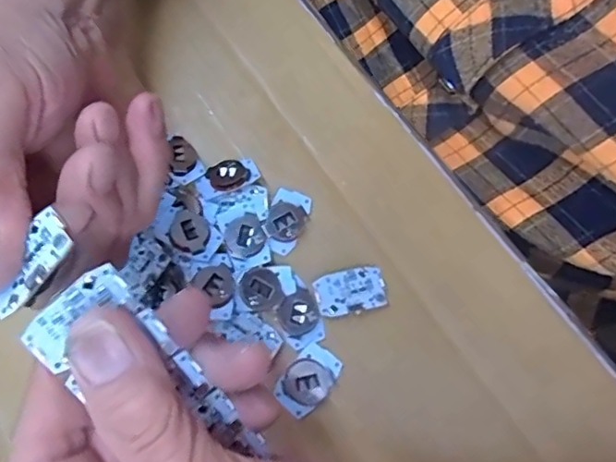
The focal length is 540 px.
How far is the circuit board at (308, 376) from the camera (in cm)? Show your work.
Edges: (332, 352), (286, 409)
Real size ~ 3.1 cm
Apparent size = sqrt((332 - 286)**2 + (409 - 352)**2) = 73 px
Distance = focal length * real size / apparent size = 540 * 3.1 / 73 = 22.9 cm
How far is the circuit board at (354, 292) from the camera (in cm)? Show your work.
Edges: (316, 300), (385, 283)
Real size ~ 3.1 cm
Apparent size = sqrt((385 - 316)**2 + (300 - 283)**2) = 71 px
Distance = focal length * real size / apparent size = 540 * 3.1 / 71 = 23.6 cm
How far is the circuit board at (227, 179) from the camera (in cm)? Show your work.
Edges: (199, 193), (255, 164)
Real size ~ 3.0 cm
Apparent size = sqrt((255 - 199)**2 + (193 - 164)**2) = 63 px
Distance = focal length * real size / apparent size = 540 * 3.0 / 63 = 25.7 cm
